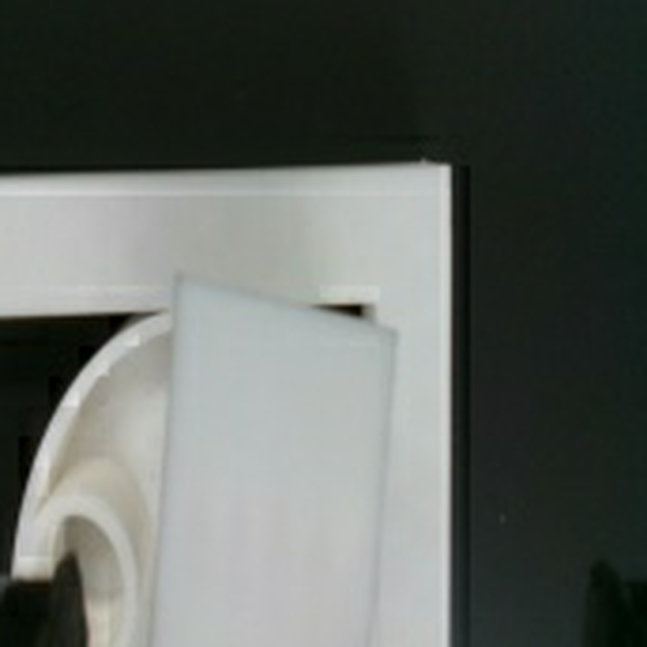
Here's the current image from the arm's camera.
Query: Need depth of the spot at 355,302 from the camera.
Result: ~0.162 meters
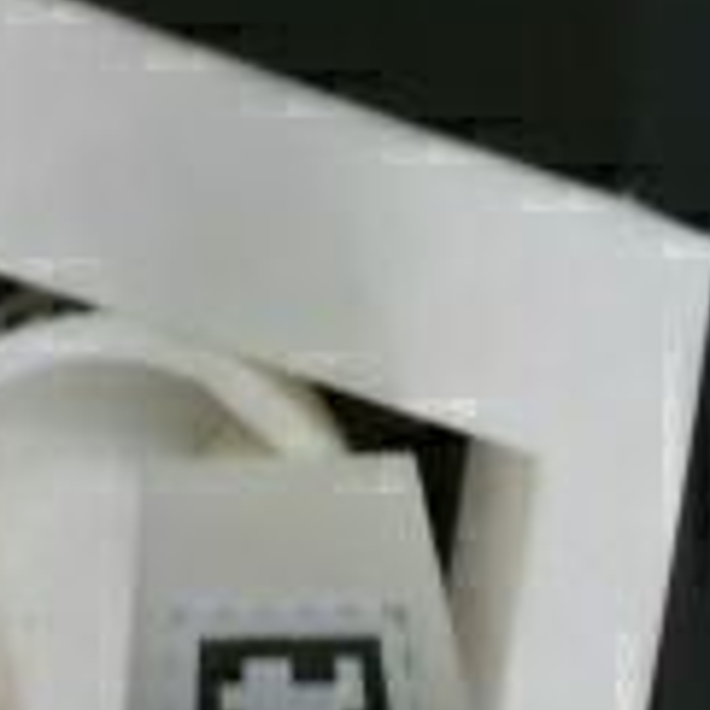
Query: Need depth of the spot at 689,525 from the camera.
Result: ~0.165 meters
